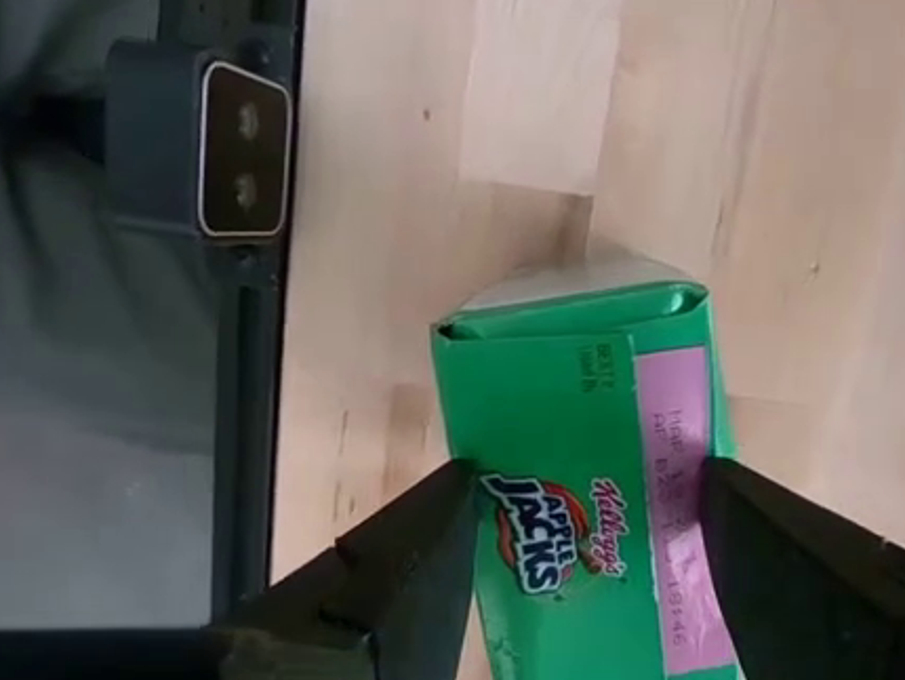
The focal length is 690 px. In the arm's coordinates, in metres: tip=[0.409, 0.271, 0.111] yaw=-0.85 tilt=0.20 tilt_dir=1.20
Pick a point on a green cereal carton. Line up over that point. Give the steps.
Green cereal carton: at (577, 375)
Spot straight below the gripper: (599, 484)
Gap right in the picture ≈ -0.004 m
Gap up in the picture ≈ 0.018 m
Picture right, in the arm's axes = (cos(yaw), sin(yaw)) = (cos(-0.85), sin(-0.85)) = (0.660, -0.751)
Picture up, in the arm's axes = (-sin(yaw), cos(yaw)) = (0.751, 0.660)
Move = gap right × picture right + gap up × picture up = -0.004 × (0.660, -0.751) + 0.018 × (0.751, 0.660) = (0.011, 0.015) m
New position = tip + move = (0.409, 0.271) + (0.011, 0.015) = (0.420, 0.286) m
Distance to move = √(0.011² + 0.015²) = 0.019 m
Lined up already (within 0.02 m)? 0.019 < 0.02, so yes
